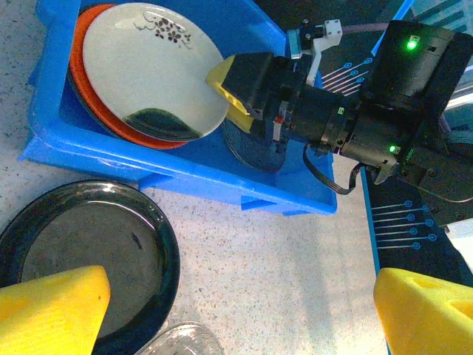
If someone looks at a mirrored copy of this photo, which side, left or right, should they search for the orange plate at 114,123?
right
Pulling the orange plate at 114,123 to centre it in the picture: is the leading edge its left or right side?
right
